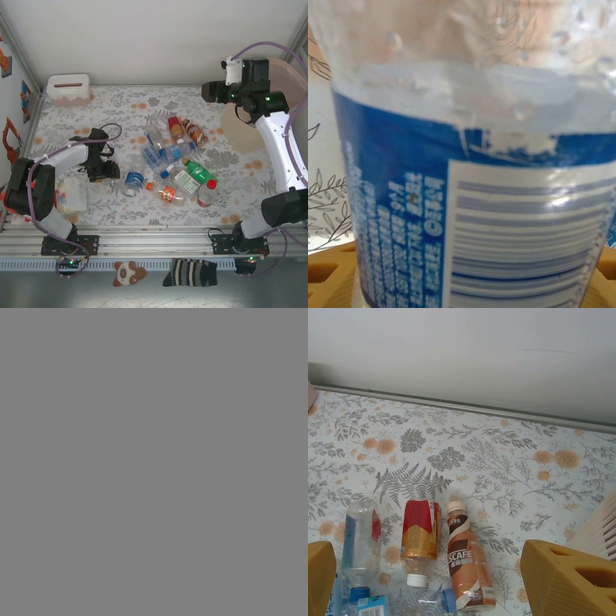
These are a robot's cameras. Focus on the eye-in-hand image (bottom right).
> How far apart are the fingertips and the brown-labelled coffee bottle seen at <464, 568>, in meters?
approximately 0.28 m
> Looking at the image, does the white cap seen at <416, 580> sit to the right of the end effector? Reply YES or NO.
NO
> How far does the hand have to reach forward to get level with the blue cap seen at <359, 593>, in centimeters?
approximately 18 cm
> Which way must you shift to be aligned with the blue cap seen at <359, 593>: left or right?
left
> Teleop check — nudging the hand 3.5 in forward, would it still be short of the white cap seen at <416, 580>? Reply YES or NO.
YES
